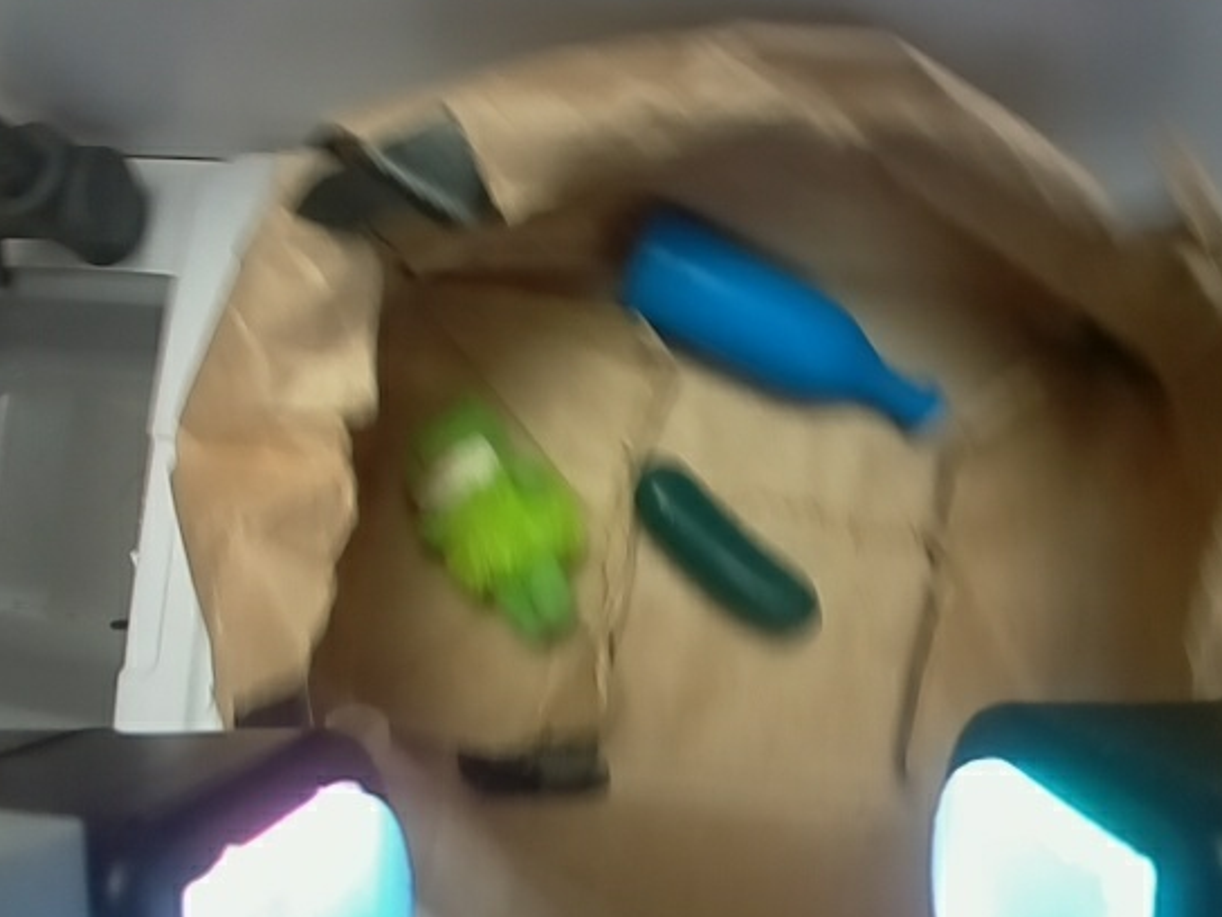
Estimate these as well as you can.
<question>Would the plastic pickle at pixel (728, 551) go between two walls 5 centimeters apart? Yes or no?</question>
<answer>Yes</answer>
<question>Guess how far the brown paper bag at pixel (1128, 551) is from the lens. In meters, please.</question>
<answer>0.24</answer>
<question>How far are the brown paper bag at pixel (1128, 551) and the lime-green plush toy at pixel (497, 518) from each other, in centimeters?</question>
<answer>21</answer>
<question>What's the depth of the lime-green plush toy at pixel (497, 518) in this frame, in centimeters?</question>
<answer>22</answer>
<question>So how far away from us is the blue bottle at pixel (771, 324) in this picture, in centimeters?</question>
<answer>24</answer>
